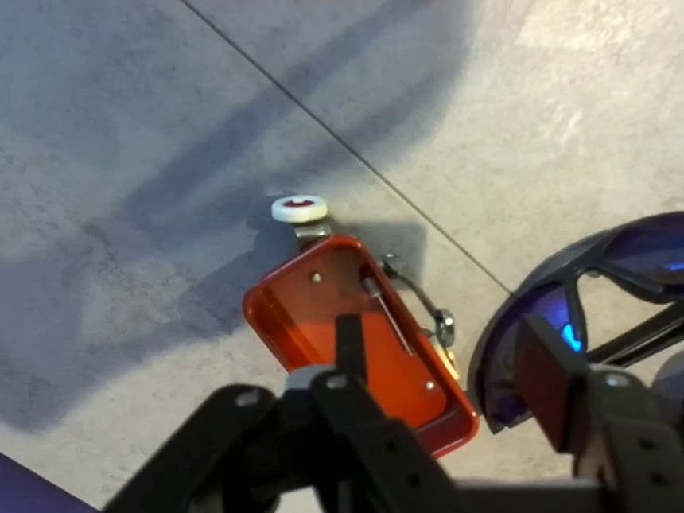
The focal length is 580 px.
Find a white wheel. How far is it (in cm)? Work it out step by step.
Pixel: (297, 209)
Edges: (271, 209), (328, 209)
Apparent size = 328 - 271 = 57 px
Actual size ≈ 2.1 cm
Depth = focal length * actual size / apparent size = 580 * 2.1 / 57 = 21.4 cm
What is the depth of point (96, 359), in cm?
26.6
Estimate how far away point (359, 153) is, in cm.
22.5
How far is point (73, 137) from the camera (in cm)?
22.6
